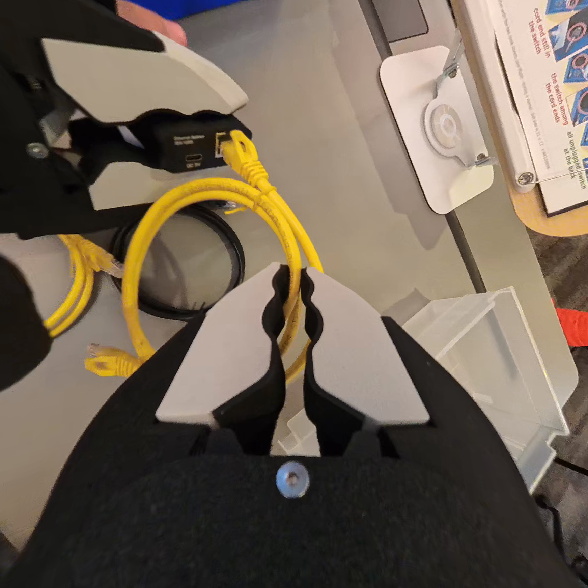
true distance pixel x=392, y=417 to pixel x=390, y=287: 32.0 cm
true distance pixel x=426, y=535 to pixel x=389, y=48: 51.2 cm
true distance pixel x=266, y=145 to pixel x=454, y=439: 31.7 cm
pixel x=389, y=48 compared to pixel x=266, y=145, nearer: Pixel x=266, y=145
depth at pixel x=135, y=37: 10.1 cm
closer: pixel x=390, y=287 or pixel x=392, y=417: Pixel x=392, y=417
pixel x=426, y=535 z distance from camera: 4.3 cm
